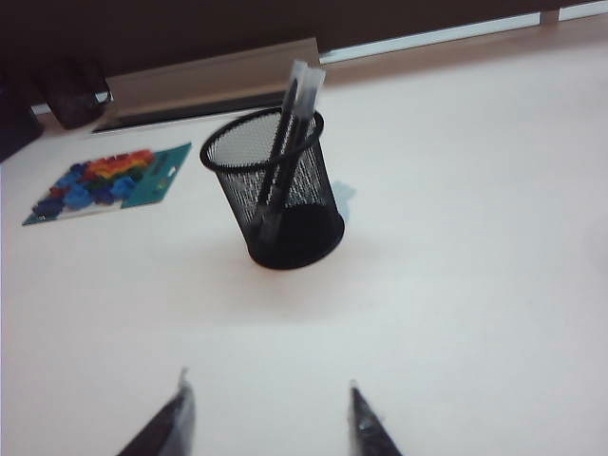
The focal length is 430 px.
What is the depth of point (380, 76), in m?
0.599
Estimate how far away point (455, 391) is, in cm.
23.0
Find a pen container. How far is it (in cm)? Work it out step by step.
Pixel: (305, 223)
Edge pixels: (249, 114), (321, 258)
Apparent size = √((321 - 249)² + (258 - 114)²) = 161 px
Real size ≈ 12.7 cm
Distance = focal length × real size / apparent size = 430 × 12.7 / 161 = 33.9 cm
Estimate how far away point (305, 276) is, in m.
0.325
